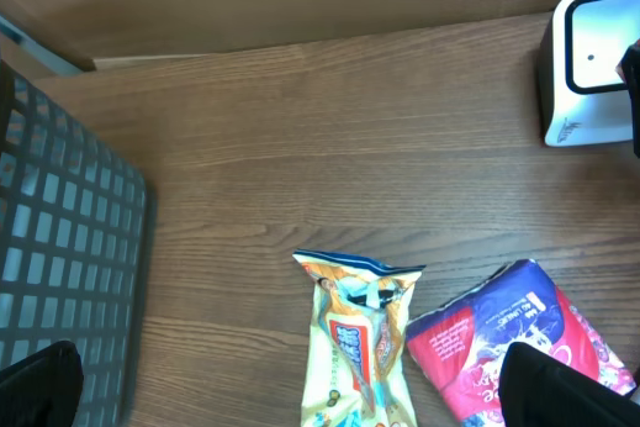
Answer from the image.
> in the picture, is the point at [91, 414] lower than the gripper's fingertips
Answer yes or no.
Yes.
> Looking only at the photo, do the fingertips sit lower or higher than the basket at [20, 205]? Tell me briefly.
In the photo, the fingertips appear lower than the basket at [20, 205].
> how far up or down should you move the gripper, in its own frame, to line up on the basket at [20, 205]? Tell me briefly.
Go 5.9 cm down.
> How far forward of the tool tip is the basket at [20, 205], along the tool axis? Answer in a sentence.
In the gripper's forward direction, the gap from the tips to the basket at [20, 205] measures 22.8 cm.
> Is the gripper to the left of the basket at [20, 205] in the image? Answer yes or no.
No.
